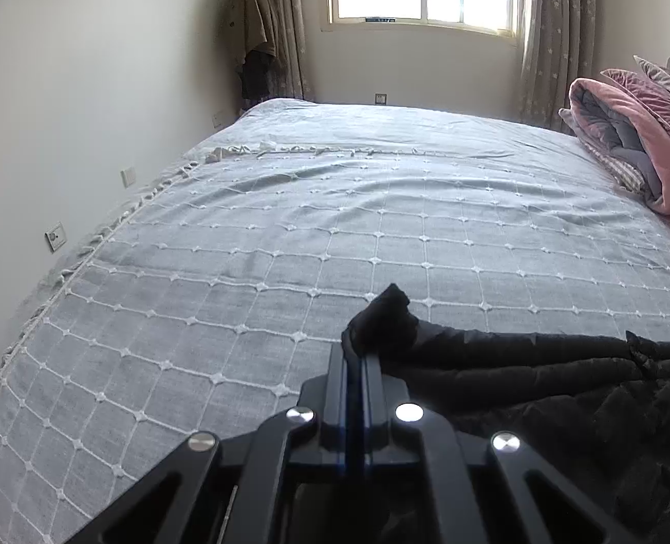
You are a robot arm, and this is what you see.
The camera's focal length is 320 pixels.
Which is the closer of the two, the surface at 396,102 or the surface at 133,85?
From the camera's viewpoint, the closer of the surface at 396,102 and the surface at 133,85 is the surface at 133,85.
Which is the closer of the two, the surface at 447,160 or the surface at 293,116?
From the camera's viewpoint, the closer of the surface at 447,160 and the surface at 293,116 is the surface at 447,160.
Which is the closer of the two, the surface at 349,143 or the surface at 590,350?
From the camera's viewpoint, the closer of the surface at 349,143 and the surface at 590,350 is the surface at 590,350.
